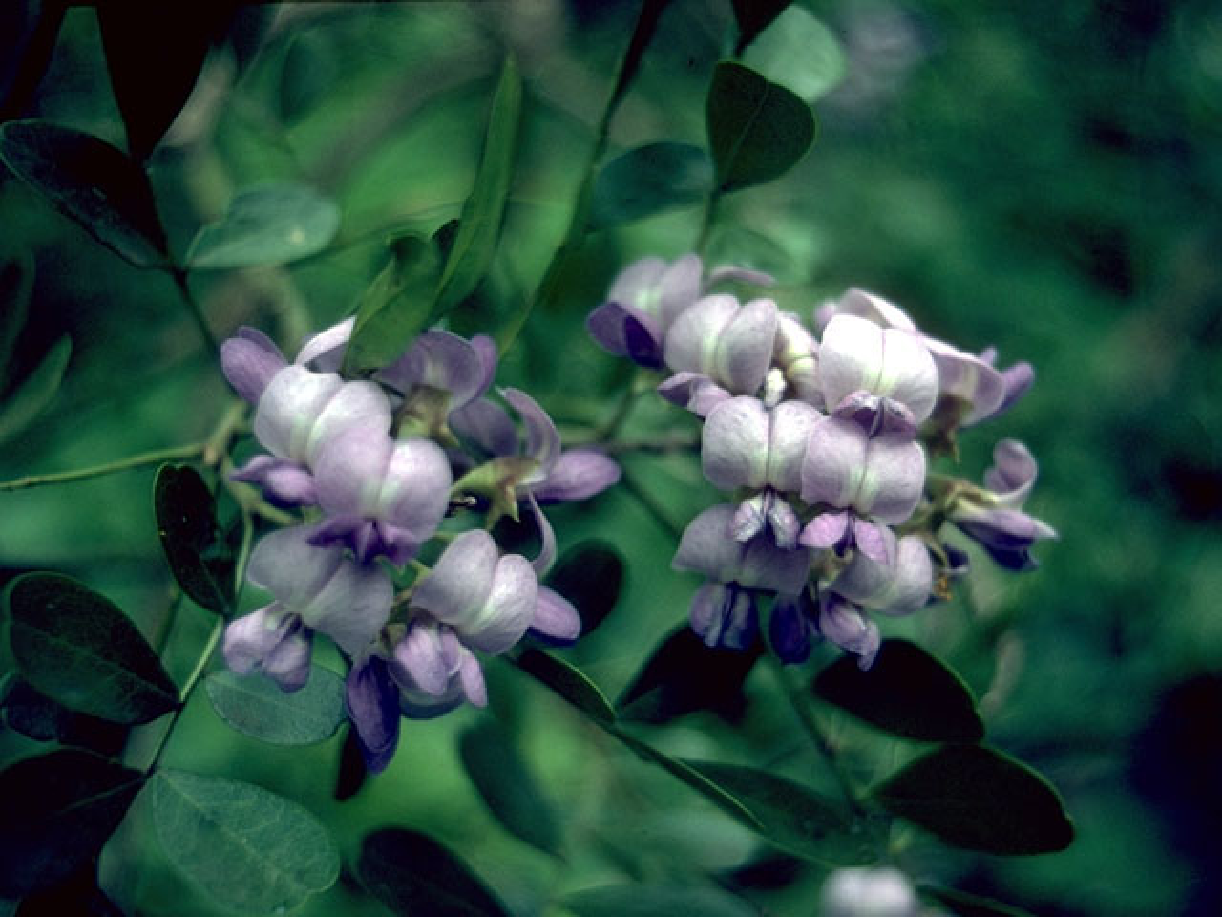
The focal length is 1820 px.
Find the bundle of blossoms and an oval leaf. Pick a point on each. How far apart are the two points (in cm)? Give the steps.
Bundle of blossoms: pixel (820, 453), depth ≈ 22.5 cm
Oval leaf: pixel (978, 801), depth ≈ 24.3 cm
Gap across the image ≈ 5.2 cm
Depth gap = 24.3 − 22.5 = 1.8 cm
Straight-line distance = √(gap across the image² + depth gap²) = √(5.2² + 1.8²) = 5.5 cm
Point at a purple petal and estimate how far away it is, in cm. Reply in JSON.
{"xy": [251, 362], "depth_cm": 22.1}
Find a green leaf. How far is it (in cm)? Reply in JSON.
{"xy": [484, 199], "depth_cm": 21.3}
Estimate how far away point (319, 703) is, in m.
0.23
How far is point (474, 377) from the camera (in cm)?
22.2
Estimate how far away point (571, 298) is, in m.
0.32
